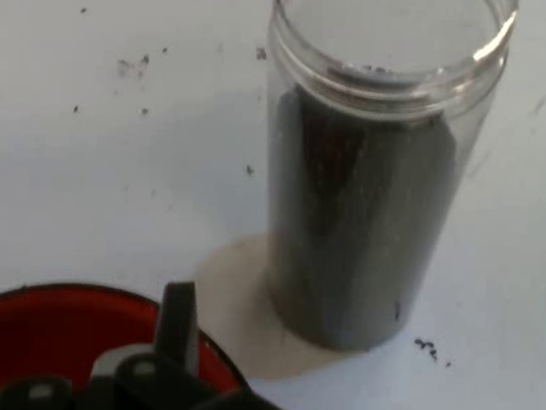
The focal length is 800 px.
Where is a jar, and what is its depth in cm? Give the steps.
Pixel: (394, 13)
Edges: (269, 104), (470, 148)
Size in pixels = √((470 − 269)² + (148 − 104)²) = 206 px
Actual size ≈ 6.0 cm
Depth = focal length × actual size / size in pixels = 800 × 6.0 / 206 = 23.3 cm
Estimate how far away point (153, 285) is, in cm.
36.3
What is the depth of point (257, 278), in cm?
36.2
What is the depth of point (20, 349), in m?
0.31
